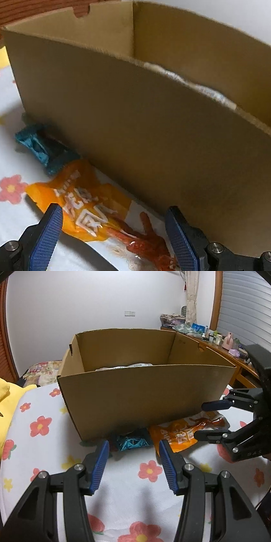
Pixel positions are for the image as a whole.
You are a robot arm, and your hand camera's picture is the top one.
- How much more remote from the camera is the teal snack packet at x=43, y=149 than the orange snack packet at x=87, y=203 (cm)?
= 3.7
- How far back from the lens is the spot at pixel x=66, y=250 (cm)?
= 12.4
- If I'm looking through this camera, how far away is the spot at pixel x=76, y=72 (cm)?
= 10.9
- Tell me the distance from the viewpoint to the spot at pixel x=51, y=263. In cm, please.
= 11.4
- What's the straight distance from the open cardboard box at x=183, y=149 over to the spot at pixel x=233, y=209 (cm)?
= 4.5
